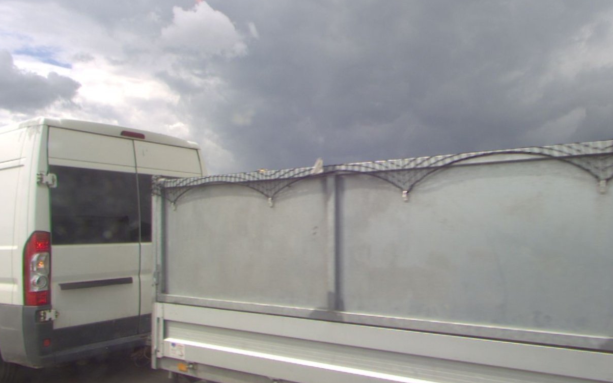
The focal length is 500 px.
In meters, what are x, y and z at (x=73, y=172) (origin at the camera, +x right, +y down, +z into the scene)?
(-1.79, -0.13, 4.12)

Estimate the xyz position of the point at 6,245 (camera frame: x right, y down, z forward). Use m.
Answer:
(-2.57, 0.46, 4.64)

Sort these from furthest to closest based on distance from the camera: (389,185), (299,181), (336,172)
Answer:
(299,181) → (336,172) → (389,185)

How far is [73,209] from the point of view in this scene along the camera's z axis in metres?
4.08

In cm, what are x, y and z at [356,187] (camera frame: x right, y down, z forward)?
(26, -2, 258)

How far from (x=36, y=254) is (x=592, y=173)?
4.11 meters

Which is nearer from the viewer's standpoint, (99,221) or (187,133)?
(99,221)

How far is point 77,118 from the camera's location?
427 cm

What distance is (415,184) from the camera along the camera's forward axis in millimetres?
2394

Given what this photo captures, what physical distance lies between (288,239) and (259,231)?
24 cm

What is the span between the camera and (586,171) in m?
1.93

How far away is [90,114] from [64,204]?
734 mm

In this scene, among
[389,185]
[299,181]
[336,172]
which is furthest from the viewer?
[299,181]

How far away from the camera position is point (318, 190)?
2757mm

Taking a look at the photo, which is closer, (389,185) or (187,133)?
(389,185)

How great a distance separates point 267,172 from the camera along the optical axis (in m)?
3.00

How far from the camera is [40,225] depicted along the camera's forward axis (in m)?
4.31

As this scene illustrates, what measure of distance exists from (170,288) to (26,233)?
122 cm

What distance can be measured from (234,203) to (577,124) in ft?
6.50

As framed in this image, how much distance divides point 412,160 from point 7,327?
4285 mm

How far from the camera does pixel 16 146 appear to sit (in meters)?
4.75

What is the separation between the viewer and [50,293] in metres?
4.14

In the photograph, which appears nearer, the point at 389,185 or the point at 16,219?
the point at 389,185
